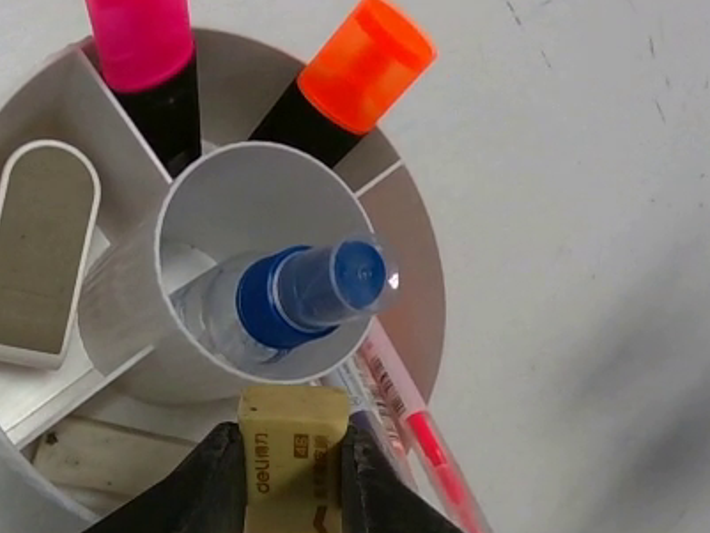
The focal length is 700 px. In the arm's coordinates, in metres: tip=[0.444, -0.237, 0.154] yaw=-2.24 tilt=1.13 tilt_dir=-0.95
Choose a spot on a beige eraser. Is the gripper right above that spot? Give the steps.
Beige eraser: at (293, 461)
Where the gripper would land: (294, 442)
Error right in the image ≈ -0.004 m
Error up in the image ≈ -0.005 m
Image right, in the arm's axes = (cos(yaw), sin(yaw)) = (cos(-2.24), sin(-2.24)) = (-0.620, -0.784)
Image up, in the arm's axes = (-sin(yaw), cos(yaw)) = (0.784, -0.620)
Move = error right · image right + error up · image up = -0.004 · (-0.620, -0.784) + (-0.005) · (0.784, -0.620) = (-0.001, 0.006) m
Goal = tip + move = (0.444, -0.237) + (-0.001, 0.006) = (0.443, -0.231) m
Distance to move = √((-0.001)² + 0.006²) = 0.006 m
Lined up (within 0.02 m)? 0.006 < 0.02, so yes
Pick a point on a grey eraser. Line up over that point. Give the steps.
Grey eraser: at (36, 252)
Where the gripper would land: (294, 442)
Error right in the image ≈ -0.046 m
Error up in the image ≈ 0.055 m
Image right, in the arm's axes = (cos(yaw), sin(yaw)) = (cos(-2.24), sin(-2.24)) = (-0.620, -0.784)
Image up, in the arm's axes = (-sin(yaw), cos(yaw)) = (0.784, -0.620)
Move = error right · image right + error up · image up = -0.046 · (-0.620, -0.784) + 0.055 · (0.784, -0.620) = (0.072, 0.002) m
Goal = tip + move = (0.444, -0.237) + (0.072, 0.002) = (0.516, -0.235) m
Distance to move = √(0.072² + 0.002²) = 0.072 m
Already lined up (within 0.02 m)? 0.072 ≥ 0.02, so no
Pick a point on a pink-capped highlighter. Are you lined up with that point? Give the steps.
Pink-capped highlighter: at (140, 13)
Where the gripper would land: (294, 442)
Error right in the image ≈ -0.034 m
Error up in the image ≈ 0.099 m
Image right, in the arm's axes = (cos(yaw), sin(yaw)) = (cos(-2.24), sin(-2.24)) = (-0.620, -0.784)
Image up, in the arm's axes = (-sin(yaw), cos(yaw)) = (0.784, -0.620)
Move = error right · image right + error up · image up = -0.034 · (-0.620, -0.784) + 0.099 · (0.784, -0.620) = (0.099, -0.035) m
Goal = tip + move = (0.444, -0.237) + (0.099, -0.035) = (0.543, -0.272) m
Distance to move = √(0.099² + (-0.035)²) = 0.105 m
Lined up (within 0.02 m)? 0.105 ≥ 0.02, so no
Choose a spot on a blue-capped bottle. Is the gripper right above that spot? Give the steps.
Blue-capped bottle: at (298, 291)
Where the gripper would land: (294, 442)
Error right in the image ≈ -0.003 m
Error up in the image ≈ 0.031 m
Image right, in the arm's axes = (cos(yaw), sin(yaw)) = (cos(-2.24), sin(-2.24)) = (-0.620, -0.784)
Image up, in the arm's axes = (-sin(yaw), cos(yaw)) = (0.784, -0.620)
Move = error right · image right + error up · image up = -0.003 · (-0.620, -0.784) + 0.031 · (0.784, -0.620) = (0.026, -0.017) m
Goal = tip + move = (0.444, -0.237) + (0.026, -0.017) = (0.470, -0.254) m
Distance to move = √(0.026² + (-0.017)²) = 0.031 m
Lined up (within 0.02 m)? 0.031 ≥ 0.02, so no
